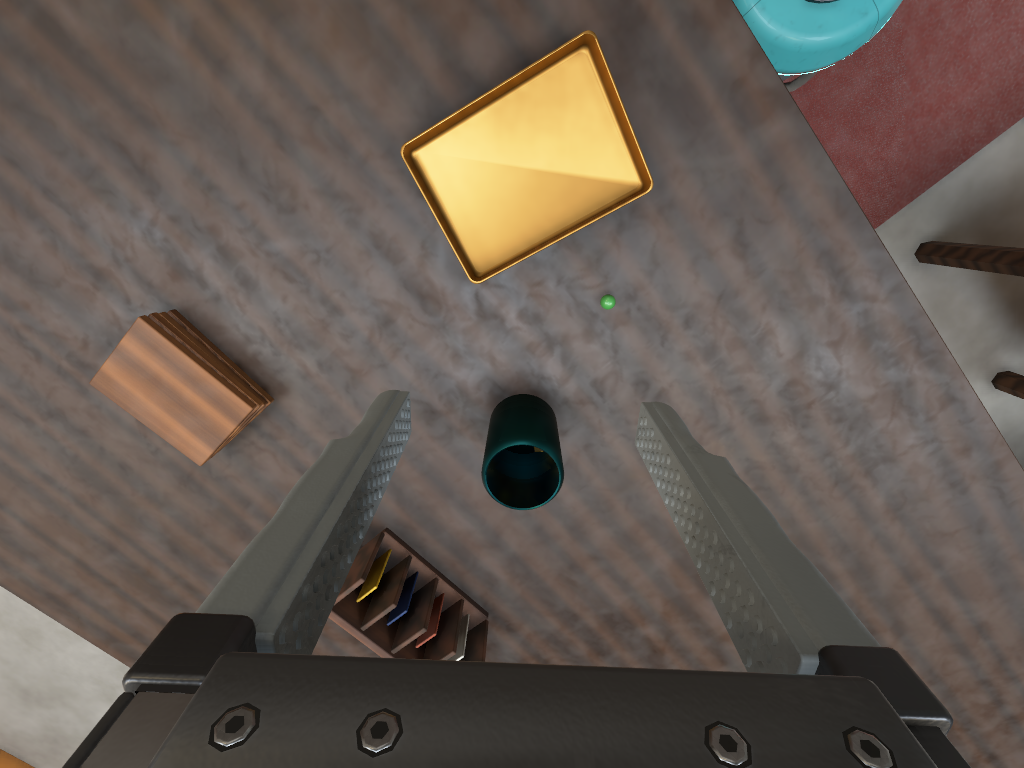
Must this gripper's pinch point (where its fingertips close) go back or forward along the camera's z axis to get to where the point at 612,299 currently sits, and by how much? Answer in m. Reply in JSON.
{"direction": "forward", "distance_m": 0.379}

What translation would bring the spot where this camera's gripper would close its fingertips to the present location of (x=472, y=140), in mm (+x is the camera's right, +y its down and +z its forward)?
(-47, -275, 336)

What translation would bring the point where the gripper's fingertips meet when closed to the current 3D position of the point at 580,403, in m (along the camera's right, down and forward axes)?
(0.085, 0.013, 0.443)

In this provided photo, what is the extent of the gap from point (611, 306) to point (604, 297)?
0.044 ft

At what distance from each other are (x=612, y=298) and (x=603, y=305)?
13 mm

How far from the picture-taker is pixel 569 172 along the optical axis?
20.15 inches

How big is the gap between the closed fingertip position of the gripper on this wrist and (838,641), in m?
0.109

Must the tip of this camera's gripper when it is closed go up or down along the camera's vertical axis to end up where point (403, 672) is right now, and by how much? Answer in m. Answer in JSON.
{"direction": "down", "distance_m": 0.022}

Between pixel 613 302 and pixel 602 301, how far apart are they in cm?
1.3

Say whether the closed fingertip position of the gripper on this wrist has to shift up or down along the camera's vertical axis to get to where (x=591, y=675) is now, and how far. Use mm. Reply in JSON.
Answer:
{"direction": "down", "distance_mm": 23}

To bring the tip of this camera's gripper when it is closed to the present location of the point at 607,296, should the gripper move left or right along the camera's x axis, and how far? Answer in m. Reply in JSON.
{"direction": "right", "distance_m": 0.107}

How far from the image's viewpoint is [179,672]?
62mm

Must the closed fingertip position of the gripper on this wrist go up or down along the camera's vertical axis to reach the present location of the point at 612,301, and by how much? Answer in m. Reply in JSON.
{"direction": "up", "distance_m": 0.109}

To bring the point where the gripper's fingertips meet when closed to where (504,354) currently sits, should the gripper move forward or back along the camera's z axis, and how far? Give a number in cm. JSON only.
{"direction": "forward", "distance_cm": 42.3}

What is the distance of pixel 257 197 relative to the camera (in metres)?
0.532

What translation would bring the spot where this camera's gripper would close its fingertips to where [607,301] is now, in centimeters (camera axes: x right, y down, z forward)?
(10.7, -10.8, 37.8)

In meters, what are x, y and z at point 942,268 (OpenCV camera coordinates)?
(1.193, -0.320, 1.294)

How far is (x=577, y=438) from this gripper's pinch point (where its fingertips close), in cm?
47.3

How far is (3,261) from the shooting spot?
566mm

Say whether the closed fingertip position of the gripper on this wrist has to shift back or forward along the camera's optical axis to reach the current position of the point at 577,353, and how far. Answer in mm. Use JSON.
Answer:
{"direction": "forward", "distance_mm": 420}
